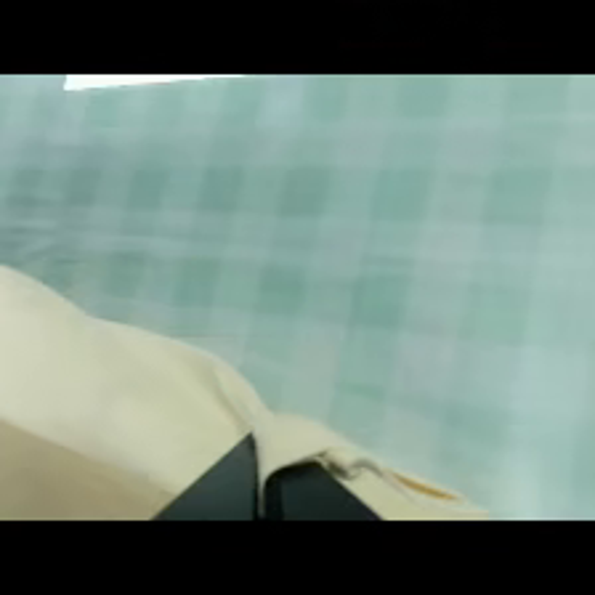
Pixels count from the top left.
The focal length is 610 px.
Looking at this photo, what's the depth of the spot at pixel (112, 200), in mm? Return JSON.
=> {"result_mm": 566}
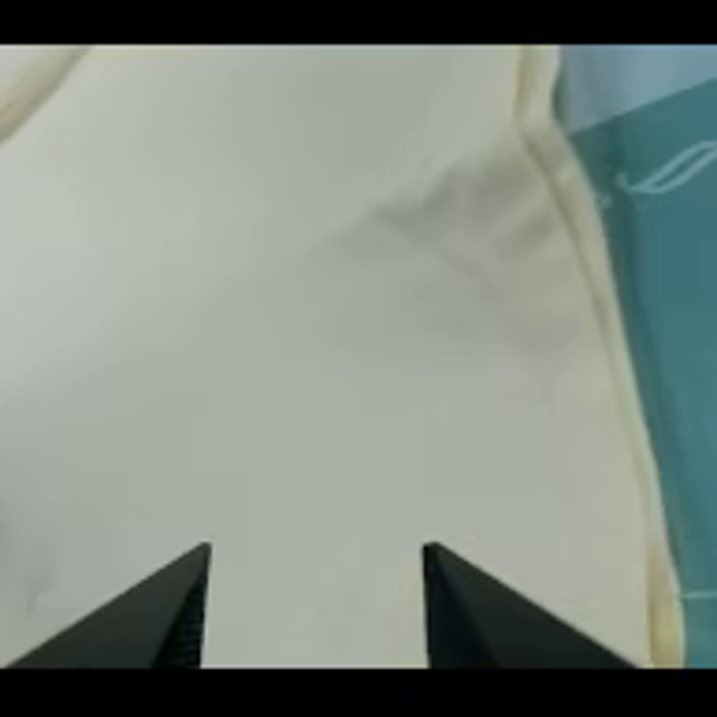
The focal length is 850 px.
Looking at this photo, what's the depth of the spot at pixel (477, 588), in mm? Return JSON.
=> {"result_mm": 165}
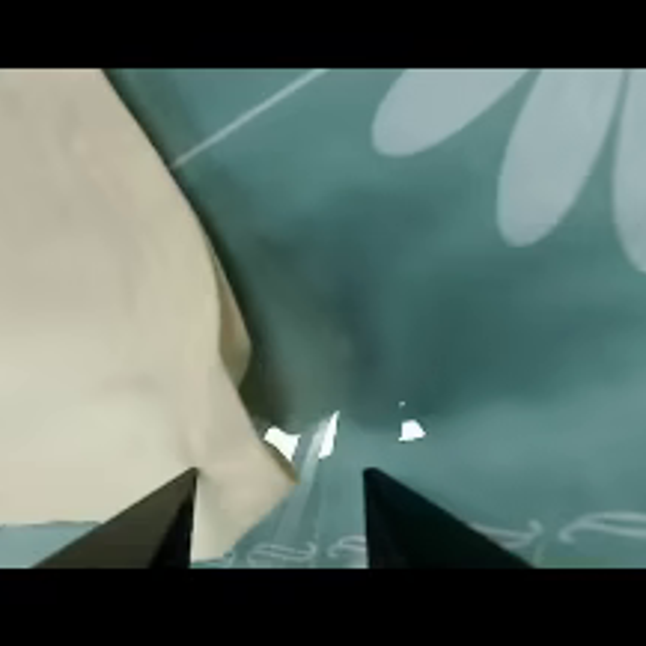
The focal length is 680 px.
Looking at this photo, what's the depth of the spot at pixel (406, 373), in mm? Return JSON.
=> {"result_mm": 178}
